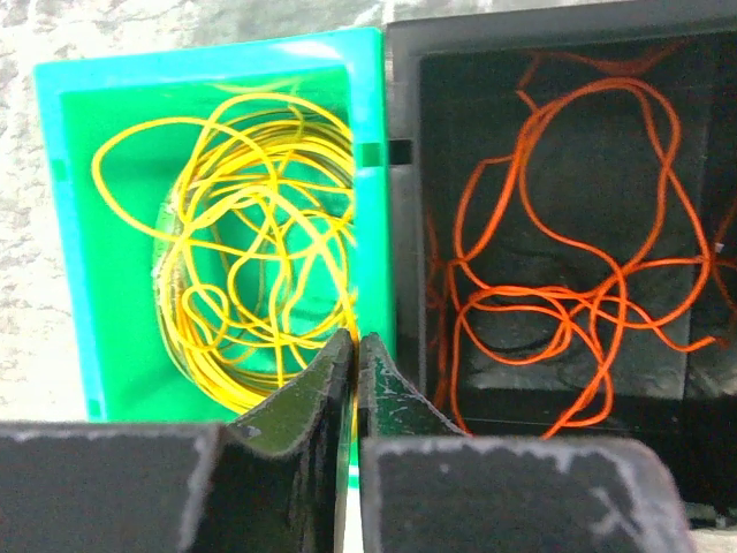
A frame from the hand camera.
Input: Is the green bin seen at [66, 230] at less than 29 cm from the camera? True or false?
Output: True.
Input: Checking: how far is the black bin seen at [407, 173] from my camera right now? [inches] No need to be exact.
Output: ~6 in.
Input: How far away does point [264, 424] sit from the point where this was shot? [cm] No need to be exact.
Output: ~8 cm.
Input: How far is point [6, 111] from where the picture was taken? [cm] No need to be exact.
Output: ~27 cm.
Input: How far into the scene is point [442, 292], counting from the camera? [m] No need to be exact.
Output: ~0.18 m.
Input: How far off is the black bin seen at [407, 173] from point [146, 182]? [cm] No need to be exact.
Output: ~12 cm.
